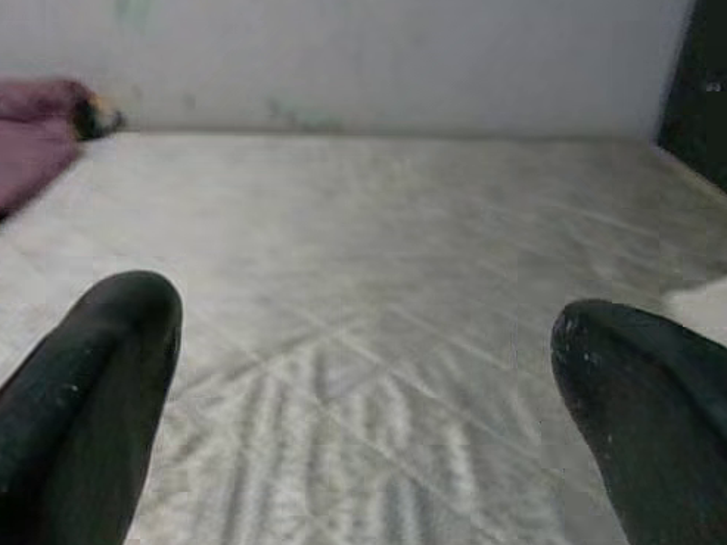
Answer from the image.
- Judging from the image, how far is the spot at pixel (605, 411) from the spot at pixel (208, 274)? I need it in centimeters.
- It's about 76.8 centimeters.
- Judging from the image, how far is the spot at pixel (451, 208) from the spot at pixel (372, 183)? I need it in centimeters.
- It's about 16.3 centimeters.
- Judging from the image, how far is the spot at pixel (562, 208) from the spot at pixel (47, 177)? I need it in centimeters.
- It's about 91.2 centimeters.
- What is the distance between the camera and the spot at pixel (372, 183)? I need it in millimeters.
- About 1105 millimeters from the camera.
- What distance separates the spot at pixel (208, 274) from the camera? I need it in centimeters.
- Depth: 81.4 centimeters.
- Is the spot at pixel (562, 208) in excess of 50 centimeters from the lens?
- Yes.
